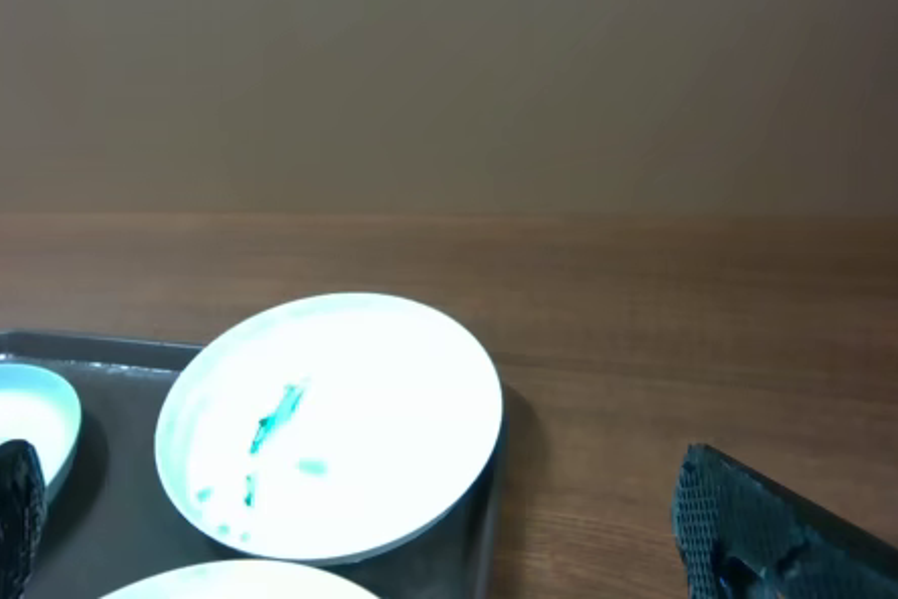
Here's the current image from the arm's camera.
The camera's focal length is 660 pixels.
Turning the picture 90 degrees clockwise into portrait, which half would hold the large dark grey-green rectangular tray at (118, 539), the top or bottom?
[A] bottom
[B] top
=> B
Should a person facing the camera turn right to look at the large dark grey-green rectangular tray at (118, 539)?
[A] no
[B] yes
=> B
